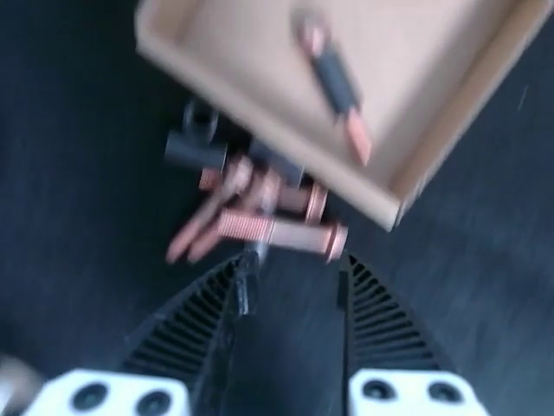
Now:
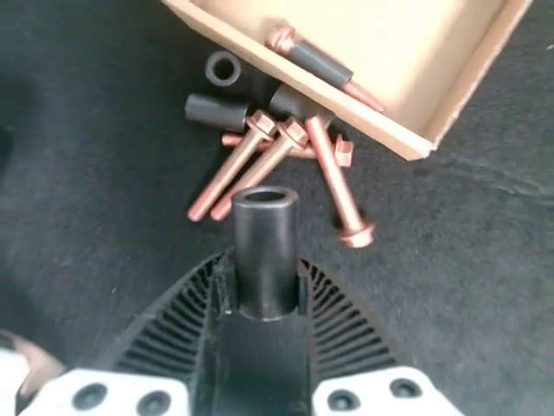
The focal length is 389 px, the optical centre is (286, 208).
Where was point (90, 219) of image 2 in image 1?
[70, 243]
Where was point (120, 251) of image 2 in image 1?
[101, 274]
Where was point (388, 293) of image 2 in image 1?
hidden
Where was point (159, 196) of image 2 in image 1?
[139, 225]
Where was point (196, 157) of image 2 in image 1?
[176, 189]
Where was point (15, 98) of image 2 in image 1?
out of view
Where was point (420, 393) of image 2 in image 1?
on the gripper
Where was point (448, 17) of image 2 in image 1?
[431, 71]
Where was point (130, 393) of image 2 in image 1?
on the gripper
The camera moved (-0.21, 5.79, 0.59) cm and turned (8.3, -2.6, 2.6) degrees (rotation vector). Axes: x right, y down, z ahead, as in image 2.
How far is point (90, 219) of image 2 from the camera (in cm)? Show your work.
Match in image 1: (70, 243)
Lens distortion: small
Corrected for the turn = (70, 243) rotated by (-8.3, 2.6, -2.6) degrees = (91, 309)
Parallax in y = 309 − 219 = 90 px
Pixels from centre = 309 − 208 = 101 px
Depth = (focal length × move down − pixels from centre × move ahead) ÷ parallax = (389 × 5.79 − 101 × 0.59) ÷ 90 = (2252.31 − 59.59) ÷ 90 = 2192.72 ÷ 90 = 24.4 cm
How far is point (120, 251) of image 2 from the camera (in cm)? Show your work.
Match in image 1: (101, 274)
Lens distortion: small
Corrected for the turn = (101, 274) rotated by (-8.3, 2.6, -2.6) degrees = (120, 340)
Parallax in y = 340 − 251 = 89 px
Pixels from centre = 340 − 208 = 132 px
Depth = (focal length × move down − pixels from centre × move ahead) ÷ parallax = (389 × 5.79 − 132 × 0.59) ÷ 89 = (2252.31 − 77.88) ÷ 89 = 2174.43 ÷ 89 = 24.4 cm
